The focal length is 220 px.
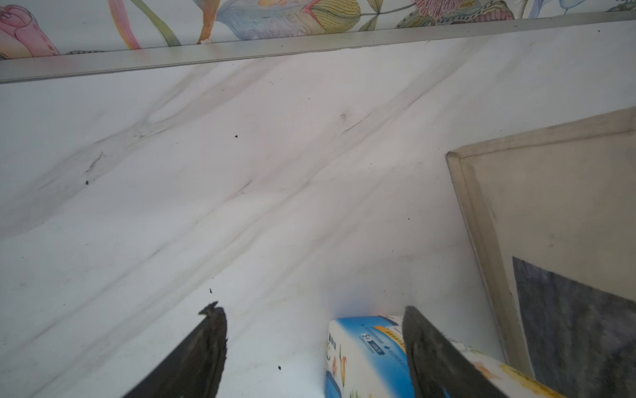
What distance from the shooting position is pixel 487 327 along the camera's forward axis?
0.756 feet

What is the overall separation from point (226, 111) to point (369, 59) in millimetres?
171

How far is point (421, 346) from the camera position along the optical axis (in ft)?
0.268

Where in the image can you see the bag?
[552,192]

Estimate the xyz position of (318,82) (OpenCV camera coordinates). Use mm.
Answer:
(0, -119, 243)

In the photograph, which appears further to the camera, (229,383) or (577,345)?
(229,383)

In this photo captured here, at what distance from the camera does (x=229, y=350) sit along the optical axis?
0.189m

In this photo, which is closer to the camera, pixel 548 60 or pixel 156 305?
pixel 156 305

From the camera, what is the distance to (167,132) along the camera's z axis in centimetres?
20.8

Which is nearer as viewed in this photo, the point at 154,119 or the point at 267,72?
the point at 154,119

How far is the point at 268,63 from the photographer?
0.236 metres

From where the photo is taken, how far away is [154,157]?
0.666 feet

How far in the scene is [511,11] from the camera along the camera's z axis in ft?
1.063

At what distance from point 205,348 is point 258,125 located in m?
0.188

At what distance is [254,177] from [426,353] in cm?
18.2

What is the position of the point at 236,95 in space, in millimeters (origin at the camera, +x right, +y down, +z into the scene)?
(-83, -99, 225)

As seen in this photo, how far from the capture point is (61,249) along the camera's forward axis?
7.08 inches

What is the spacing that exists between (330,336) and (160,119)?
244 millimetres
